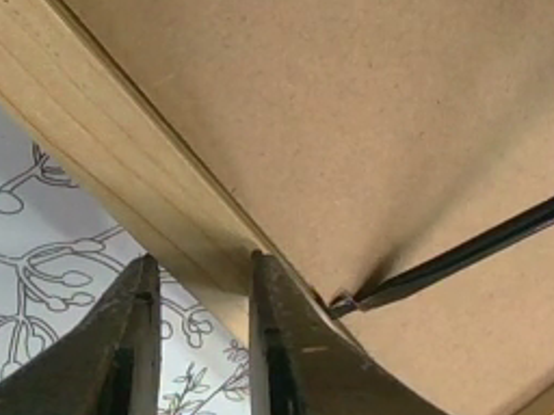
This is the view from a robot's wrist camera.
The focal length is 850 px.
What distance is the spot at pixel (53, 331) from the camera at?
Close to 160 mm.
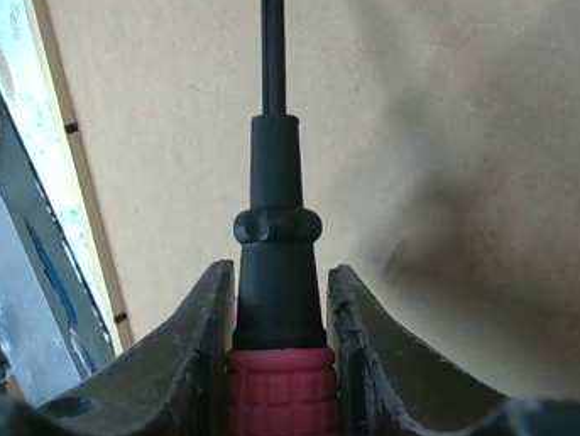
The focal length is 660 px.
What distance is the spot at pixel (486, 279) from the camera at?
Close to 125 mm.
